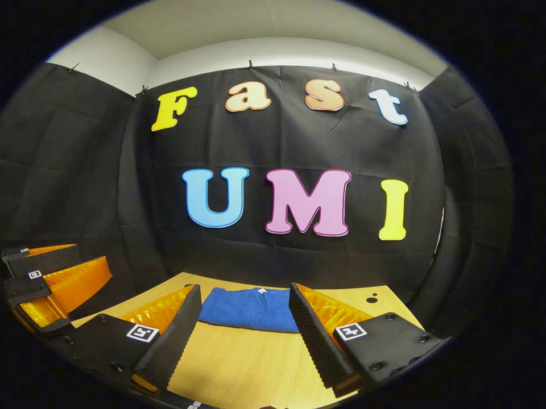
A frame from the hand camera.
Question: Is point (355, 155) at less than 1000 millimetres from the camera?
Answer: Yes

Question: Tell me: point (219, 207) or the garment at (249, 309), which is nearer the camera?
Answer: The garment at (249, 309)

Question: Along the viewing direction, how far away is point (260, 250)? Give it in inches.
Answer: 31 inches

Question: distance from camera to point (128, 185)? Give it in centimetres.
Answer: 72 centimetres

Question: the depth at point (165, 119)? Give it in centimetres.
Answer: 78 centimetres

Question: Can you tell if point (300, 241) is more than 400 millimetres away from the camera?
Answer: Yes

